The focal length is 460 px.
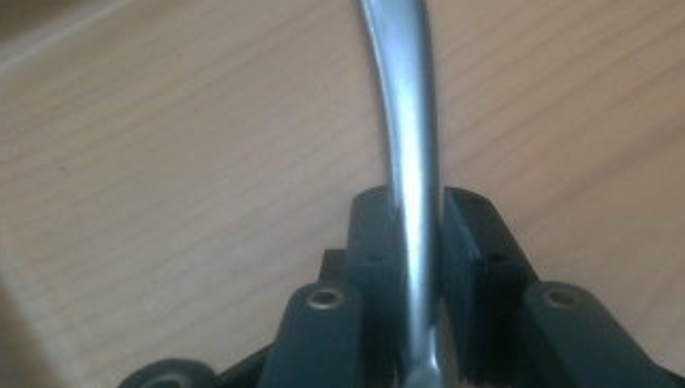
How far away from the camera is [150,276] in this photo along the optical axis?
112mm

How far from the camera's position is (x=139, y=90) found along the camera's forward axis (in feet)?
0.40

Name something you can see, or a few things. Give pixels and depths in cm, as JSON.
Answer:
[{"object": "metal utensil handle", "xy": [406, 114], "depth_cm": 10.2}]

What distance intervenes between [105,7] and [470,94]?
0.10 meters

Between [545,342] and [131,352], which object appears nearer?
[545,342]

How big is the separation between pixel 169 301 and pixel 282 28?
76 millimetres

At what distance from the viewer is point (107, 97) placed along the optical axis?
0.12 m

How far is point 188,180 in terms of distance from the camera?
11.7 centimetres

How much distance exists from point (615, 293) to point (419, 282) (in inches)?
2.29

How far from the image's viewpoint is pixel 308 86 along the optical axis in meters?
0.12

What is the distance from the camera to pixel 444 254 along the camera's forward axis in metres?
0.09

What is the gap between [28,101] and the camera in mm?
121

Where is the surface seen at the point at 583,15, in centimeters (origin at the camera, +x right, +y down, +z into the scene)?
(7.0, -5.2, 13.0)

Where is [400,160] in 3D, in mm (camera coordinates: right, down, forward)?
(12, -7, 98)

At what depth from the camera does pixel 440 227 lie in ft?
0.31

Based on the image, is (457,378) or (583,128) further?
(583,128)

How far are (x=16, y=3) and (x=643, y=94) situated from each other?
16.6 centimetres
